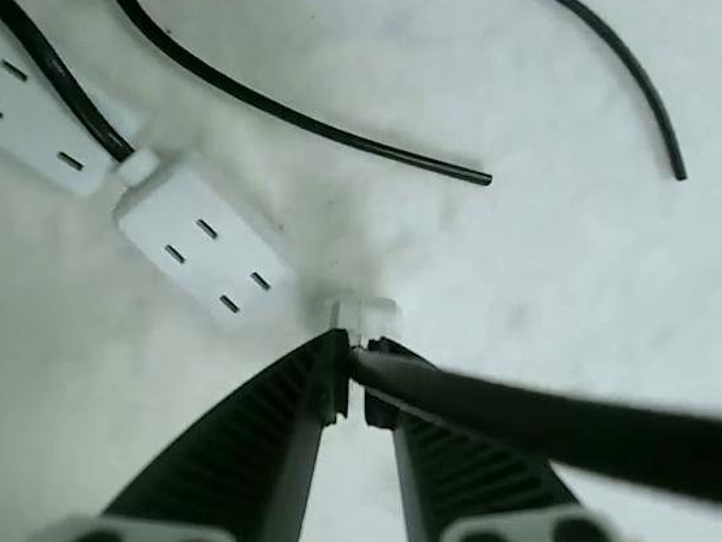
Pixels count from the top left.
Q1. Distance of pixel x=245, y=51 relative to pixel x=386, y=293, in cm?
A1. 8.7

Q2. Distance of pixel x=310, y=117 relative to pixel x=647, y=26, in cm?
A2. 10.9

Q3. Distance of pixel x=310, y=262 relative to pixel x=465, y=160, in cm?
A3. 6.1

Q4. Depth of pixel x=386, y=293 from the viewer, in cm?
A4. 20.0

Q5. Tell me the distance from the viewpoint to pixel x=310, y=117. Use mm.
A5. 183

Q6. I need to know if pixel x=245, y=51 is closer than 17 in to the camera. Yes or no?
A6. yes

